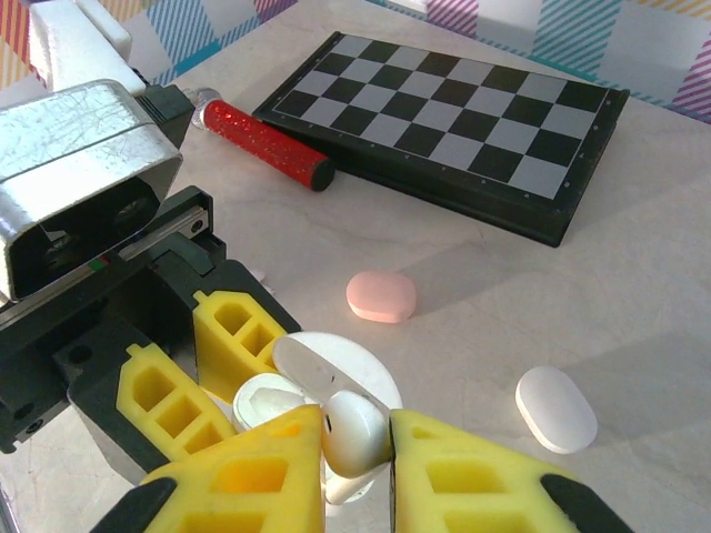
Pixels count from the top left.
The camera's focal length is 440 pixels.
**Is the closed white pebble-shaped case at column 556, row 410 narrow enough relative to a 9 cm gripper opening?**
yes

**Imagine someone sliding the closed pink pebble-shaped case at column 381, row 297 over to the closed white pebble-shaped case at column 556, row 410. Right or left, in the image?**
right

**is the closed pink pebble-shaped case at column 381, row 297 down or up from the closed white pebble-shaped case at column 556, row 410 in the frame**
up

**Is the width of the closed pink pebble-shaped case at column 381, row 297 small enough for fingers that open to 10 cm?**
yes

